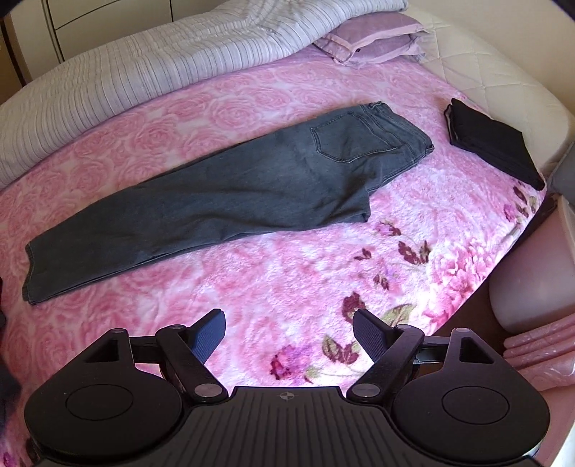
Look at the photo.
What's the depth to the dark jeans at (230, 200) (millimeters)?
~427 mm

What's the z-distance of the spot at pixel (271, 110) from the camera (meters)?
~0.559 m

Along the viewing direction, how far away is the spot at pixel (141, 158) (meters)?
~0.469 m

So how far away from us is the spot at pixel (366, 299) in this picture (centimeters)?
~37.0 cm

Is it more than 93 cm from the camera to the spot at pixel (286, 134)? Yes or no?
No

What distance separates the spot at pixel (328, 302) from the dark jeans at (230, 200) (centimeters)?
~22.2 cm

